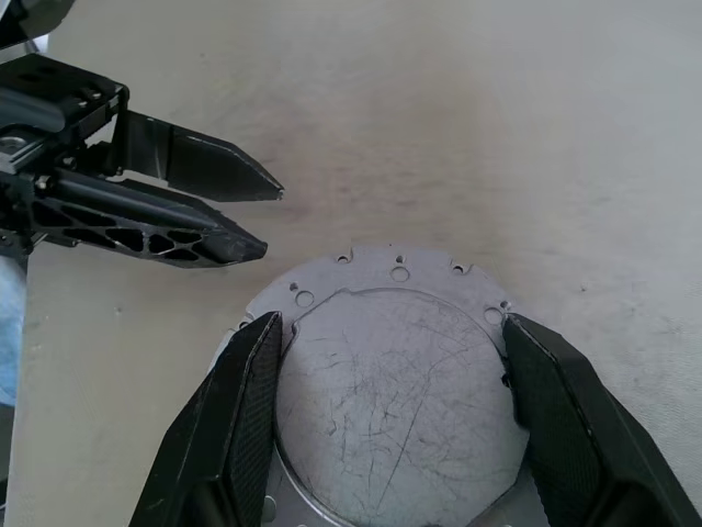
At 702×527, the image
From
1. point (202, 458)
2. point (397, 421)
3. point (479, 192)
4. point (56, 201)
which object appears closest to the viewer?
point (202, 458)

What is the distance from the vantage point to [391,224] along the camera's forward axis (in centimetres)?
17.1

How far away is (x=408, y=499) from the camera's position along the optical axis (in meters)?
0.082

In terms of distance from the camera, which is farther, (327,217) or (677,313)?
(327,217)

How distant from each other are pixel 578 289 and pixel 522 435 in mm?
71

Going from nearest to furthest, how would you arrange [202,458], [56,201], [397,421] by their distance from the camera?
[202,458]
[397,421]
[56,201]

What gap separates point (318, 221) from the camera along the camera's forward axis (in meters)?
0.178

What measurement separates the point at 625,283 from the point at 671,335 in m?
0.020

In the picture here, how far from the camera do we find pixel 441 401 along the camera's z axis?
0.091m

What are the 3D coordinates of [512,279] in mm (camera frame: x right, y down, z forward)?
(56, 6, 147)

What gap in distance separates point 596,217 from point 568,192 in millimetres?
15

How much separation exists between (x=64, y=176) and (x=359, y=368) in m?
0.100

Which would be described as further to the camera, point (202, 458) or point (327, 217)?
point (327, 217)

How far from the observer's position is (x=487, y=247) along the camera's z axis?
15.7 centimetres

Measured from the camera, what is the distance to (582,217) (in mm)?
157

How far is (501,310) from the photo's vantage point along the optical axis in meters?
0.105

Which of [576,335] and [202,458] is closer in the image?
[202,458]

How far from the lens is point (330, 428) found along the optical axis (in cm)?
9.0

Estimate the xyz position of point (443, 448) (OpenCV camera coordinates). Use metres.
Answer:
(0.019, 0.037, 0.087)

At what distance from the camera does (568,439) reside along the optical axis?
7.2 cm

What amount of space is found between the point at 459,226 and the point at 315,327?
0.276 feet

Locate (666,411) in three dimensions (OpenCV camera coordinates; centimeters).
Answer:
(8.6, 4.1, 11.7)

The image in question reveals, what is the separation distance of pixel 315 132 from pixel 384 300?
0.428ft
